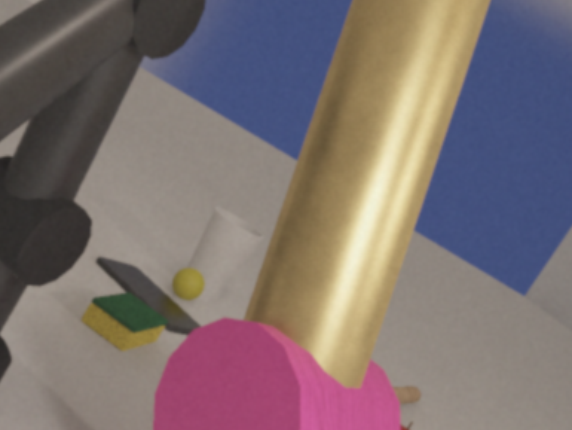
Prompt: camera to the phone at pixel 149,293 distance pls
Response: around 41.3 inches

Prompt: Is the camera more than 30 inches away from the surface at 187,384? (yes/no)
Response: no

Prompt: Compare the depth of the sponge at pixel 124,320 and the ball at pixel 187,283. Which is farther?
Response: the ball

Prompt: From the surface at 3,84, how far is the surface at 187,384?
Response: around 8.1 inches

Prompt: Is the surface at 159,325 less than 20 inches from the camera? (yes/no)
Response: no

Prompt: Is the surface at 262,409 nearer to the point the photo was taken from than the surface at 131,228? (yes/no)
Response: yes

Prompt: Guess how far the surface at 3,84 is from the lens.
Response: around 16.9 inches

